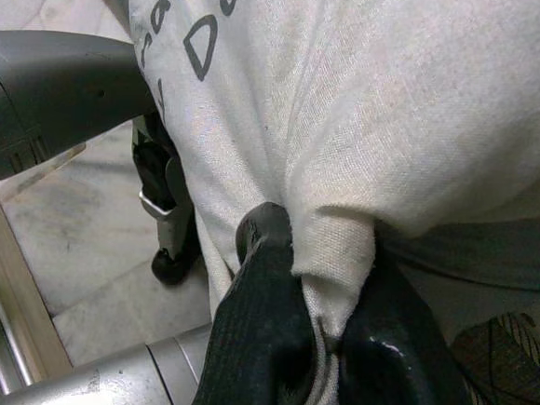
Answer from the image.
- Along the viewing direction, how far away is the point at (389,14)? Give it in cm.
- 6 cm
- What is the depth separation between the point at (393,361) and the point at (150,160), the farther of the two? Give it in cm.
- 43 cm
- Length of the straight line joining the point at (360,403) and the point at (331,28)? Give it in cm.
- 7 cm
